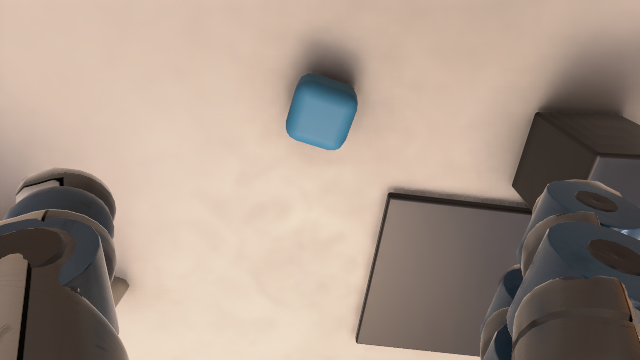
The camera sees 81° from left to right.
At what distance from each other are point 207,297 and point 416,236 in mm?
169

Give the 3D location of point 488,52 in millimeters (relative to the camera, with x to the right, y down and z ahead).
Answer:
(90, -68, 203)

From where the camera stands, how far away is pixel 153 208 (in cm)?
25.9

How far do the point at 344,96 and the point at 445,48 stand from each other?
6.3cm

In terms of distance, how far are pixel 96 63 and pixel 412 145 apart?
0.189 m

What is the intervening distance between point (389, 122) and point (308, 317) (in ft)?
0.568

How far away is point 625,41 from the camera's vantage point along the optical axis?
0.197 metres

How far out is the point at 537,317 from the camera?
2.43 inches

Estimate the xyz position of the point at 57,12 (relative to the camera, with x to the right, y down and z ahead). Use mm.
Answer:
(-140, -89, 202)

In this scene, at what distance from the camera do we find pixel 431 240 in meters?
0.253

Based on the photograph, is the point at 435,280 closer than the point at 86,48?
No

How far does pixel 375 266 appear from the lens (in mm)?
266

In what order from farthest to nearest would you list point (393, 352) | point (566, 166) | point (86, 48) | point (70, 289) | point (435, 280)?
1. point (393, 352)
2. point (435, 280)
3. point (86, 48)
4. point (566, 166)
5. point (70, 289)

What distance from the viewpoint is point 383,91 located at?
0.215 m

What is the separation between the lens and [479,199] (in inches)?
9.68

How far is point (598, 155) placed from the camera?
6.49 inches

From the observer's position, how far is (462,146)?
0.229 meters

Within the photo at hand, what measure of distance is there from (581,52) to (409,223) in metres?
0.134

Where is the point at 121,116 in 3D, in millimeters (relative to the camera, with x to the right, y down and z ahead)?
(-120, -38, 228)

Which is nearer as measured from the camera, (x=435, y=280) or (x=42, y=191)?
(x=42, y=191)

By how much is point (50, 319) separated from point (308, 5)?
18.0 cm

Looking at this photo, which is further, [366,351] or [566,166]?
[366,351]

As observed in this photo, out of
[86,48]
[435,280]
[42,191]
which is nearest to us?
[42,191]
